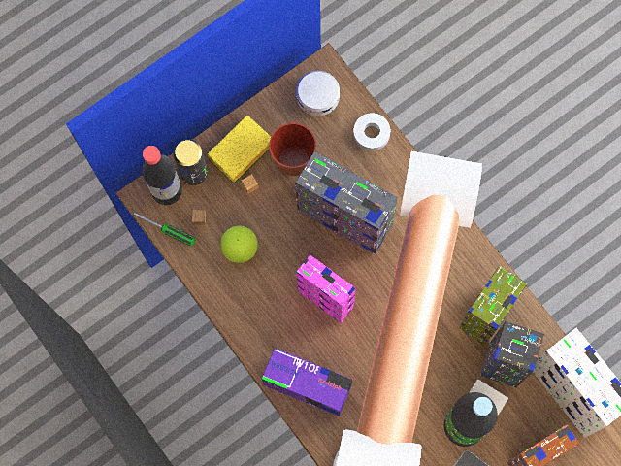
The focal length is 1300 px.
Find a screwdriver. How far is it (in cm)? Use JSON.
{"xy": [172, 232], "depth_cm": 248.9}
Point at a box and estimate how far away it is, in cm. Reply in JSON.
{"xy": [344, 203], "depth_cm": 231.5}
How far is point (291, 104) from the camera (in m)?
2.57
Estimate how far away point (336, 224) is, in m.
2.44
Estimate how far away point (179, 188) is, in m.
2.49
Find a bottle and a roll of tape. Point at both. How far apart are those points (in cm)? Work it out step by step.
Bottle: at (160, 177), depth ≈ 237.1 cm
Roll of tape: at (368, 141), depth ≈ 252.9 cm
Difference in the image plane ≈ 39.4 cm
Depth difference = 252.9 − 237.1 = 15.8 cm
Straight-line distance = √(difference in the image plane² + depth difference²) = √(39.4² + 15.8²) = 42.4 cm
